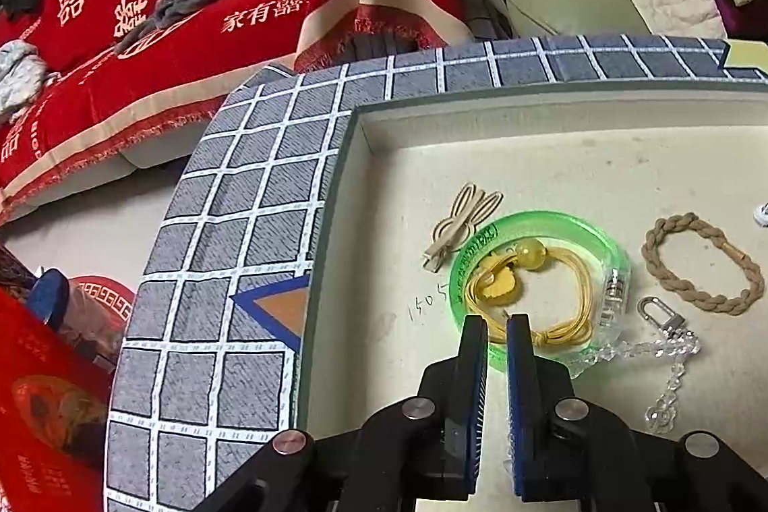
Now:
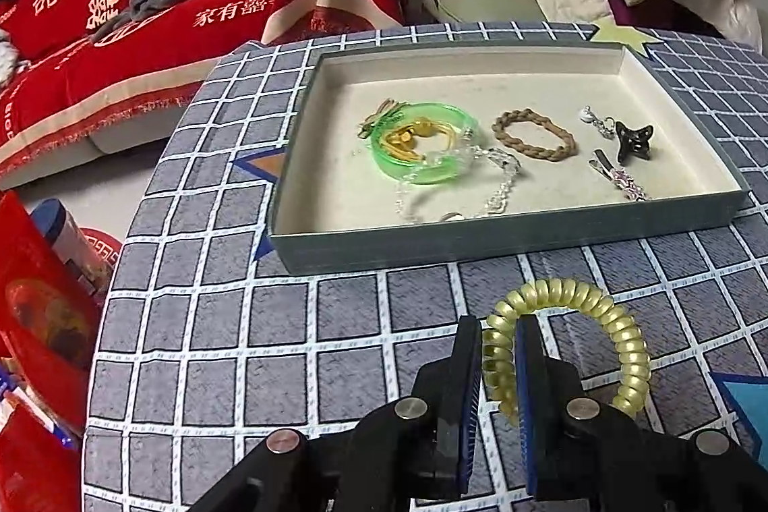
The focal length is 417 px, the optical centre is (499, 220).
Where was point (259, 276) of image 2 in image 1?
out of view
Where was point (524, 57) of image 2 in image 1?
[659, 107]
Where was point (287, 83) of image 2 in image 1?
[311, 142]
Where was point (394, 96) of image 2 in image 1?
[476, 179]
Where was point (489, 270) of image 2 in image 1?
out of view
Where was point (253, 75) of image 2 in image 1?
[265, 125]
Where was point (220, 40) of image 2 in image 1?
[251, 47]
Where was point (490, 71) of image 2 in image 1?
[615, 126]
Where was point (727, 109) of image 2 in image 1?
out of view
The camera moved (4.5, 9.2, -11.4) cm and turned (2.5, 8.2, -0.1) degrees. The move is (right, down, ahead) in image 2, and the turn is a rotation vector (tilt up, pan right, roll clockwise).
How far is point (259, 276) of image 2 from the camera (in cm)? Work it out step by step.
Match in image 1: out of view, so can't triangulate
Depth by eye ~ 21.2 cm
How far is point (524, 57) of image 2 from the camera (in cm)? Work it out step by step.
Match in image 1: (659, 107)
Lens distortion: too large to triangulate
Depth by eye ~ 37.1 cm
